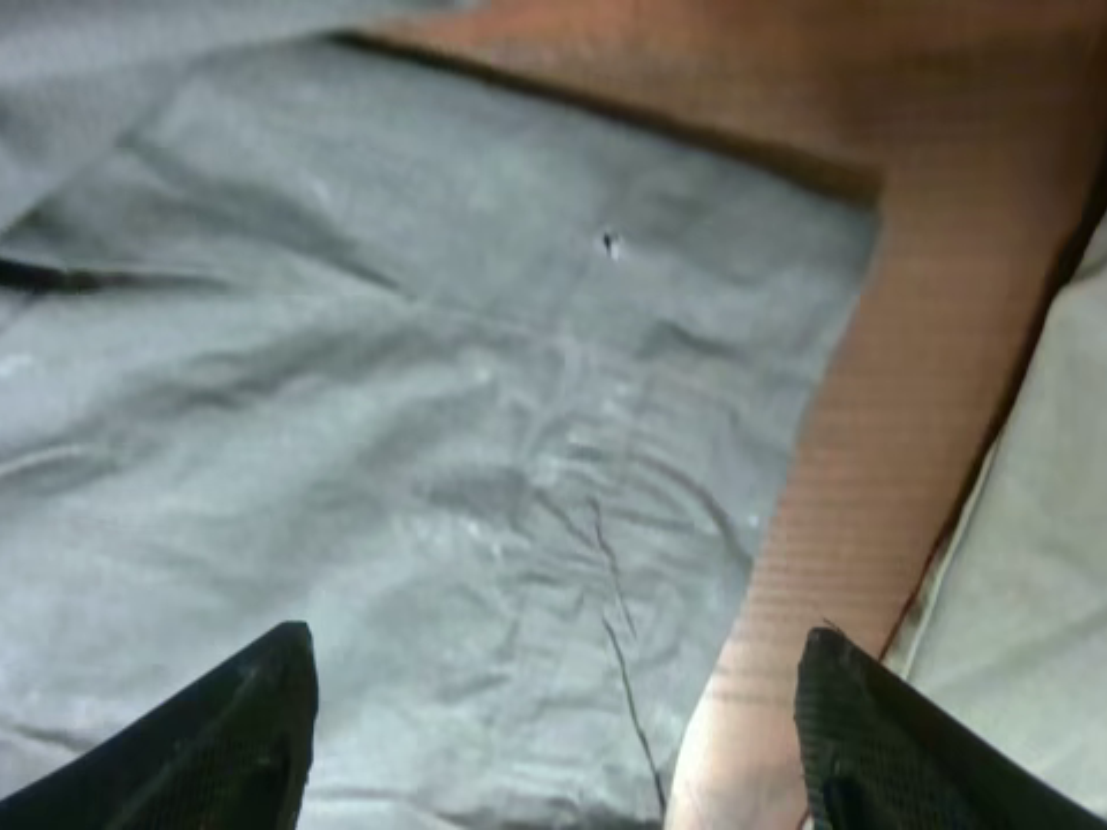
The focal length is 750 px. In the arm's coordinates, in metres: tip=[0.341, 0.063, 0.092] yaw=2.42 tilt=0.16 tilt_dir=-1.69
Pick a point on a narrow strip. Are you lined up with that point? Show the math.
Narrow strip: at (912, 416)
Going straight down, the gripper lands at: (597, 431)
Offset right in the image ≈ 0.076 m
Offset up in the image ≈ 0.007 m
Image right, in the arm's axes = (cos(yaw), sin(yaw)) = (cos(2.42), sin(2.42)) = (-0.751, 0.661)
Image up, in the arm's axes = (-sin(yaw), cos(yaw)) = (-0.661, -0.751)
Move = offset right × image right + offset up × image up = 0.076 × (-0.751, 0.661) + 0.007 × (-0.661, -0.751) = (-0.062, 0.045) m
Goal = tip + move = (0.341, 0.063) + (-0.062, 0.045) = (0.279, 0.108) m
Length of the move = √((-0.062)² + 0.045²) = 0.077 m
Lined up (within 0.02 m)? 0.077 ≥ 0.02, so no
